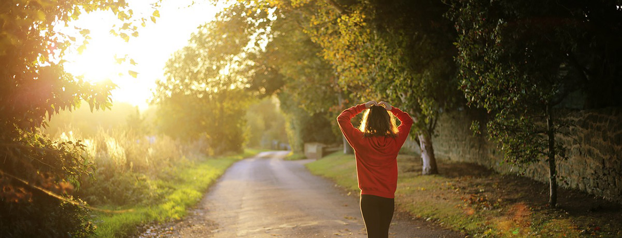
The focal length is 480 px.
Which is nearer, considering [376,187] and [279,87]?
[376,187]

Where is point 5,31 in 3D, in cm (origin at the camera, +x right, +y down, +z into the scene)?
(-319, -91, 503)

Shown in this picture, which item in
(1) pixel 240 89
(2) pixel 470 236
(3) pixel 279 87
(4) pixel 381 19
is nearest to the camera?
(2) pixel 470 236

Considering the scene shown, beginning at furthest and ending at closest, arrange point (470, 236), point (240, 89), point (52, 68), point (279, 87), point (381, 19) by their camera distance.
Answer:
point (240, 89) > point (279, 87) > point (381, 19) > point (470, 236) > point (52, 68)

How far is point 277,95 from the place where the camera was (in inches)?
1577

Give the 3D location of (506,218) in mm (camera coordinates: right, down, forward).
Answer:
(3384, 1717, 8328)

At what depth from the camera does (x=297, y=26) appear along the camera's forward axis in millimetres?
20359

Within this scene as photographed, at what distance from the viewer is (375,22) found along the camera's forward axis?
12.4 metres

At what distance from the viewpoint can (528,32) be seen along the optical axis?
7637mm

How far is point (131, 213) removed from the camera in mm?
9930

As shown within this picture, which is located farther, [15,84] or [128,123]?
[128,123]

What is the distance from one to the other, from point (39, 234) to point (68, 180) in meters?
0.69

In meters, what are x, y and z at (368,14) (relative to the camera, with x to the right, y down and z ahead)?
(1.48, -2.68, 12.38)

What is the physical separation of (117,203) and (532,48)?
9.17 metres

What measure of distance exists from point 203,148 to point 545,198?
102ft

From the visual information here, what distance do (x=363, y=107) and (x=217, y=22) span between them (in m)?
11.4

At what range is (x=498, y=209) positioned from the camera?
9.20 meters

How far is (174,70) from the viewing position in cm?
4012

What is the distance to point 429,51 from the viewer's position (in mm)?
12570

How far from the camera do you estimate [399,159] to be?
72.4 ft

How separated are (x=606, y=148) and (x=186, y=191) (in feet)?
35.7

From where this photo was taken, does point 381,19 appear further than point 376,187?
Yes

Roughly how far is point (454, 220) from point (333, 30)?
8394 mm
